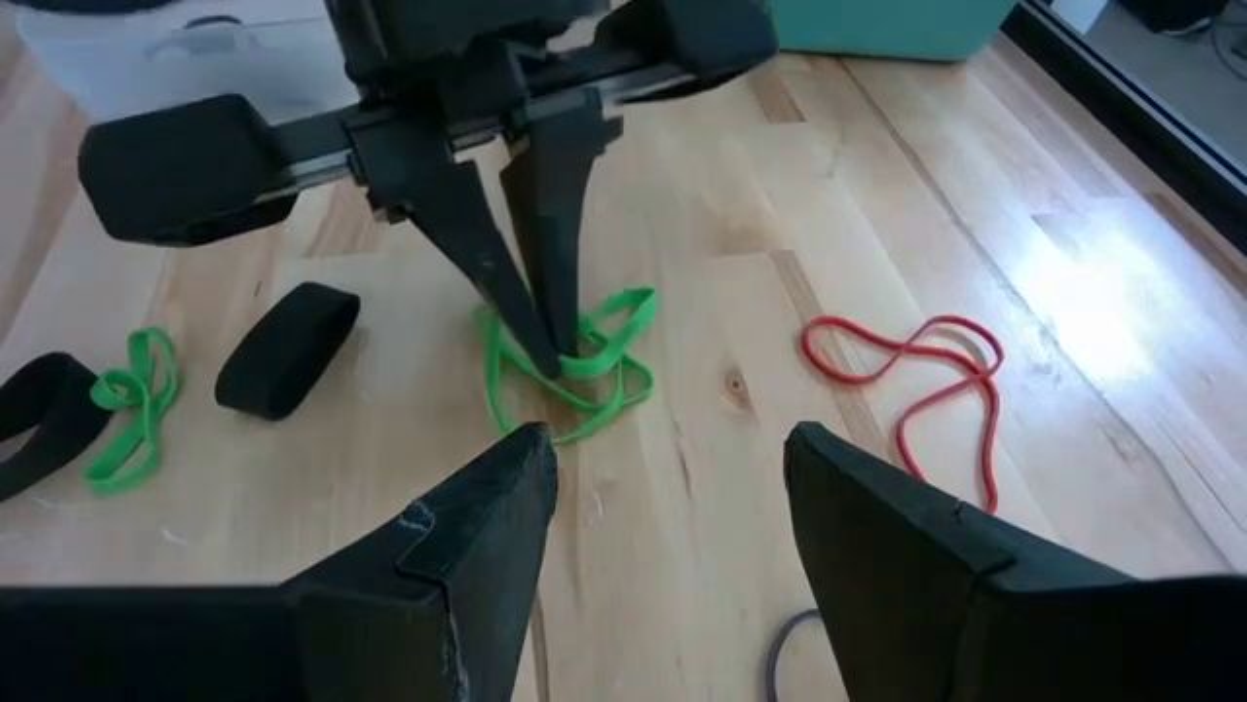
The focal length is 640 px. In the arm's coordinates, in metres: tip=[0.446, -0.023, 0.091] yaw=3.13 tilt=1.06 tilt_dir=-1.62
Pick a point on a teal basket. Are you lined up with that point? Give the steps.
Teal basket: pixel (938, 30)
Going straight down, the gripper lands at: (636, 624)
Error right in the picture: about 0.181 m
Error up in the picture: about 0.328 m
Picture right, in the arm's axes = (cos(yaw), sin(yaw)) = (cos(3.13), sin(3.13)) = (-1.000, 0.012)
Picture up, in the arm's axes = (-sin(yaw), cos(yaw)) = (-0.012, -1.000)
Move = error right * picture right + error up * picture up = 0.181 * (-1.000, 0.012) + 0.328 * (-0.012, -1.000) = (-0.185, -0.326) m
Goal = tip + move = (0.446, -0.023) + (-0.185, -0.326) = (0.261, -0.349) m
Distance to move = sqrt((-0.185)^2 + (-0.326)^2) = 0.375 m
Lined up (within 0.02 m)? 0.375 >= 0.02, so no
